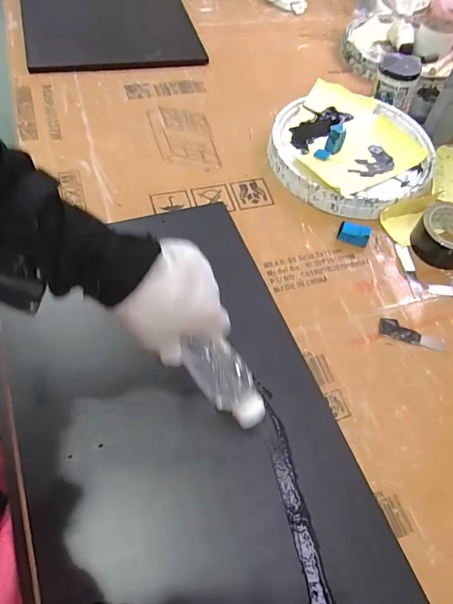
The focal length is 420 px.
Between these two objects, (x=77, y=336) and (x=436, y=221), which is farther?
(x=436, y=221)

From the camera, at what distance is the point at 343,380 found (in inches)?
21.31

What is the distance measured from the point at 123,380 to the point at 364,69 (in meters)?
0.79

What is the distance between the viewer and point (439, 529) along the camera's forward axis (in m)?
0.44

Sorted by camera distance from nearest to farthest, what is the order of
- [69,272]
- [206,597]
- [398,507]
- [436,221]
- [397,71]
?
[69,272] < [206,597] < [398,507] < [436,221] < [397,71]

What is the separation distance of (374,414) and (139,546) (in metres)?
0.31

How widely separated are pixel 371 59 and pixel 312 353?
681 mm

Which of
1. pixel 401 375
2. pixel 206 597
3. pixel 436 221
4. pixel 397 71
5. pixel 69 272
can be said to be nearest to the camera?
pixel 69 272

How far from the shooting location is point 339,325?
0.59m

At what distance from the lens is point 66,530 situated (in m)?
0.42

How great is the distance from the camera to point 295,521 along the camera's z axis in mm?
424

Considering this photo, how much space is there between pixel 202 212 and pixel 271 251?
0.13 meters

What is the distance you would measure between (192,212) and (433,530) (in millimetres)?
544

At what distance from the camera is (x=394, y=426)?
506mm

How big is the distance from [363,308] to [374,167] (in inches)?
10.66

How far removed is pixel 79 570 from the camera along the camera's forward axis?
1.326 feet

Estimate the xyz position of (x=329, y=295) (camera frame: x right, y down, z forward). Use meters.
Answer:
(0.152, -0.008, 0.615)

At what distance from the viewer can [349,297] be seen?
0.61 metres

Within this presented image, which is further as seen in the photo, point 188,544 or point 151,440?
point 151,440

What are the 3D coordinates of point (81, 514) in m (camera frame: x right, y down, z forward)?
(-0.146, 0.217, 0.429)

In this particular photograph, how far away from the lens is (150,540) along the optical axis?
423 millimetres

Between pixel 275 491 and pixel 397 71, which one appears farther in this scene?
pixel 397 71

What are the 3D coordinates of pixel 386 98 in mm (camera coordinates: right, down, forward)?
(308, -387, 817)
